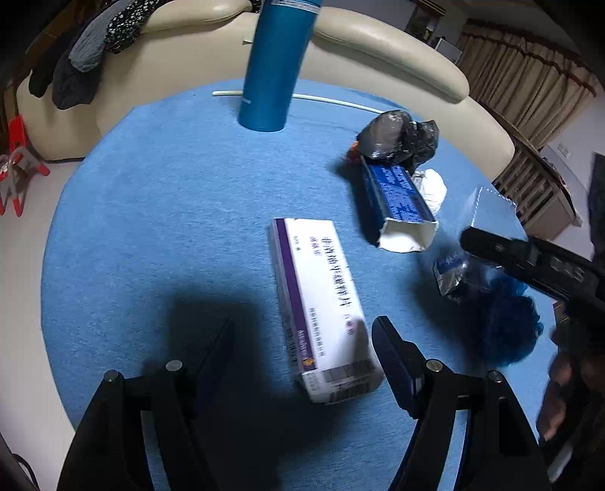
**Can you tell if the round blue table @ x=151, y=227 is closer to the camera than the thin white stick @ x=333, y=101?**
yes

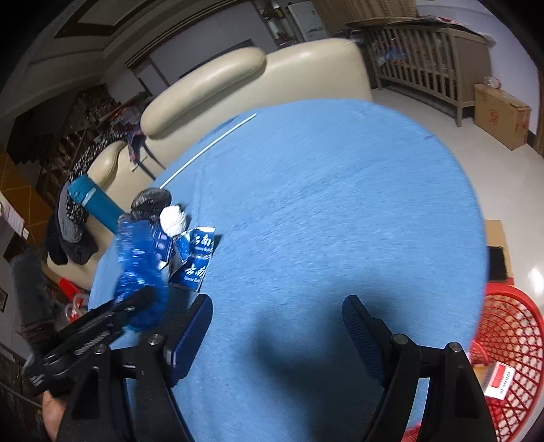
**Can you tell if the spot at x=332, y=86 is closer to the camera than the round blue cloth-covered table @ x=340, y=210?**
no

